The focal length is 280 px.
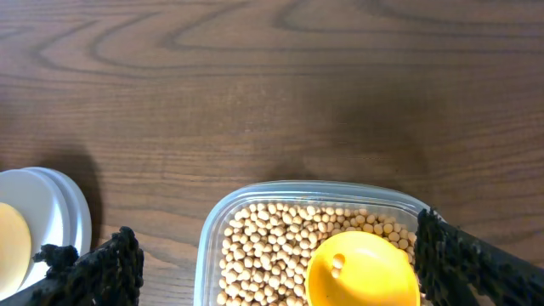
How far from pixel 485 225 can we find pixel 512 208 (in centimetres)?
2.5

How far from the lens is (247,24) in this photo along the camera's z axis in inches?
12.12

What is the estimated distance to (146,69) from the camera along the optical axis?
0.321 metres

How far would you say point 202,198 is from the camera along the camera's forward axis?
27.0cm

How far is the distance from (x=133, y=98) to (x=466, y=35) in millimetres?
350

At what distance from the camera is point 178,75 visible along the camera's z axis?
310mm

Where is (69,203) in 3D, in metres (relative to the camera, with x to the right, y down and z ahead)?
(-0.195, 0.051, 0.266)

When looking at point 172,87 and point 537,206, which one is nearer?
point 537,206

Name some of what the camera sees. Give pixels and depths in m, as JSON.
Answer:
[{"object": "container", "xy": [213, 247], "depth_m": 0.188}, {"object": "bright yellow scoop", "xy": [361, 272], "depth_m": 0.179}]

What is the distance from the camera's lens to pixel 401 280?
0.542 feet

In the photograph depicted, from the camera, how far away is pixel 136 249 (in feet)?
0.311

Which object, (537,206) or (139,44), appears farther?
(139,44)

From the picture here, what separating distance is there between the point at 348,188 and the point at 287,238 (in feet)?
0.182

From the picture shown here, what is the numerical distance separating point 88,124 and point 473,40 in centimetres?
41.2

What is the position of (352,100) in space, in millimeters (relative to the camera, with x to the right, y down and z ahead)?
(79, -48, 263)

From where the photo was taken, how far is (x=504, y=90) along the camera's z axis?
0.783 feet

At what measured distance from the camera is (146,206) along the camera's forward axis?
280mm

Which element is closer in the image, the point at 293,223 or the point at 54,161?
the point at 293,223
